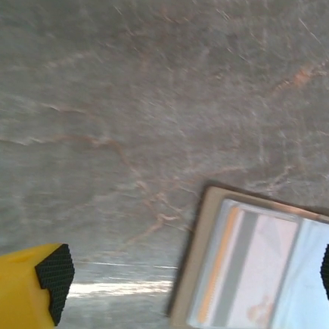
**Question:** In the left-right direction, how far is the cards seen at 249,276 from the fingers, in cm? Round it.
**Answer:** Right by 4 cm.

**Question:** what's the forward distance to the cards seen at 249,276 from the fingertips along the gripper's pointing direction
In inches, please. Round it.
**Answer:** 3 in.

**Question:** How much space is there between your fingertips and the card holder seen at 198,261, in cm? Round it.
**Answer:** 12 cm.

